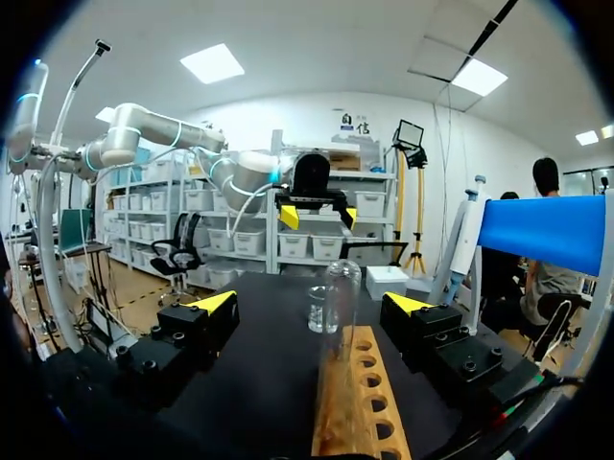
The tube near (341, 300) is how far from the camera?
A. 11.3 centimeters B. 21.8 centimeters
A.
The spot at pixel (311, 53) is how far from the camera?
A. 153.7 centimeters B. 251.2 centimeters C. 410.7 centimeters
A.
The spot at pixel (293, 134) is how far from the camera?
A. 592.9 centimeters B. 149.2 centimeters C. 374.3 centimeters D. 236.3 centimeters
D.
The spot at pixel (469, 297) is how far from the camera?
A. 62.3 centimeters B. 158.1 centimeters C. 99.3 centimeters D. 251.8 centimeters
B.
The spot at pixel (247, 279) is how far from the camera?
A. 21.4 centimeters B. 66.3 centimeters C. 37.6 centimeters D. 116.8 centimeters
B.
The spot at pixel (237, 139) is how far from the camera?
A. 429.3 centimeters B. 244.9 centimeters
B.
